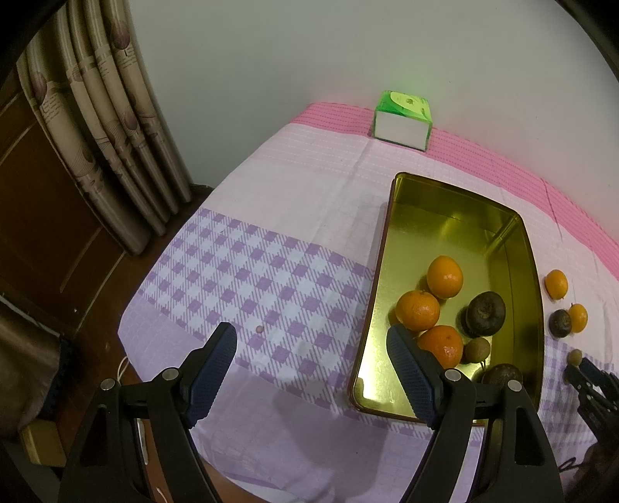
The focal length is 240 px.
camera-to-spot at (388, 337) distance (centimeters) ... 11.2
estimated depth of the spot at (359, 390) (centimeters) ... 16.7
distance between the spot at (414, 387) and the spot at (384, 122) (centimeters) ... 38.3
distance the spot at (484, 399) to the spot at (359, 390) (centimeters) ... 12.5
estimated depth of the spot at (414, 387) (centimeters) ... 7.7
